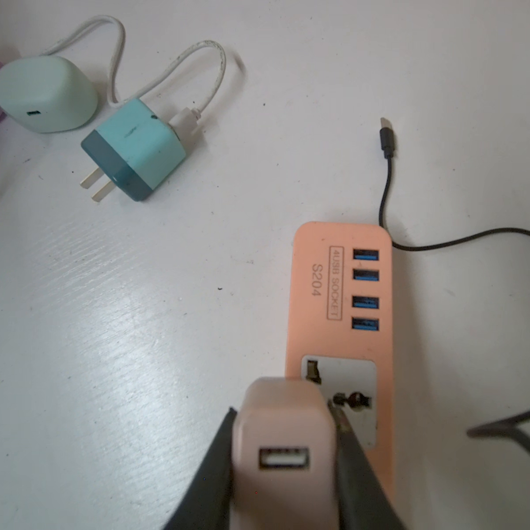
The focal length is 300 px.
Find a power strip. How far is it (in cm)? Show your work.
Location: (335, 257)
Endpoints: (285, 361), (392, 360)
Size in the image = sqrt((392 - 285)^2 + (361 - 360)^2) = 107 px
True size ≈ 4.9 cm
Depth = focal length * true size / size in the image = 300 * 4.9 / 107 = 13.7 cm
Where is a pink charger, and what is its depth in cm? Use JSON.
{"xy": [282, 440], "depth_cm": 7.1}
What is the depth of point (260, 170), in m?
0.19
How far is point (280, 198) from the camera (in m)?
0.19
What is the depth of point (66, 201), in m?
0.20
